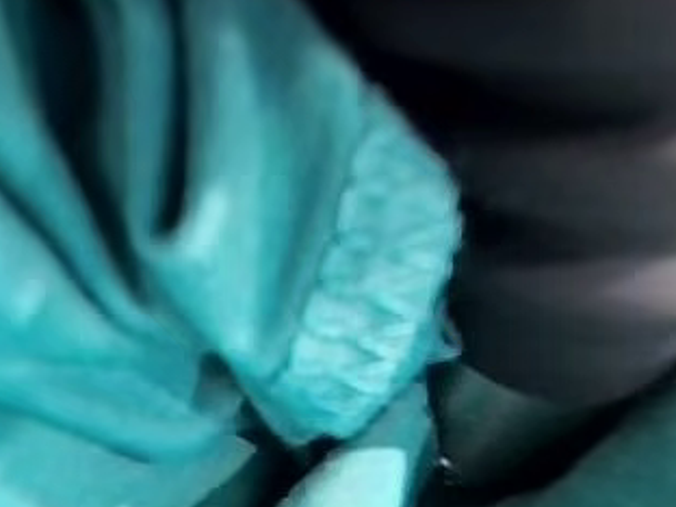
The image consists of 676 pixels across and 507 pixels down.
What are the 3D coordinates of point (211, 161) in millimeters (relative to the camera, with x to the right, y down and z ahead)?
(-12, -9, 68)

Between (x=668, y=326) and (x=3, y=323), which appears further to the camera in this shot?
(x=668, y=326)

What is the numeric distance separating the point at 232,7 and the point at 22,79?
22 millimetres

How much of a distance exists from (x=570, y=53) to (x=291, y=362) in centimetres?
3.8

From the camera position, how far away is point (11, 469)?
6.1 cm

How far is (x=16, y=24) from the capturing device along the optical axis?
6.5cm

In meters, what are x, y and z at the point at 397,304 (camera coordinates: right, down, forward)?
(0.006, 0.006, 0.074)

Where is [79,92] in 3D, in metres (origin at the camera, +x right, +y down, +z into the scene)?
(-0.026, -0.016, 0.069)

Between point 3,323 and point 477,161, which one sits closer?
point 3,323

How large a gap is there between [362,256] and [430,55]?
20 millimetres

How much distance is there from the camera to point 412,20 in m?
0.072

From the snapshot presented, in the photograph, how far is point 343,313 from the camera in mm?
71

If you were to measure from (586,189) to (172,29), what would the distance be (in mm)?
45

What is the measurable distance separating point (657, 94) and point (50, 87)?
5.9cm

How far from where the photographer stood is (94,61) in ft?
0.228

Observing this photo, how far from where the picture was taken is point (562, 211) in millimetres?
78

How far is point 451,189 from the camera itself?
78 mm

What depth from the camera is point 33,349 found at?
62mm

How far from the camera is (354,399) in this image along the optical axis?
0.238 feet
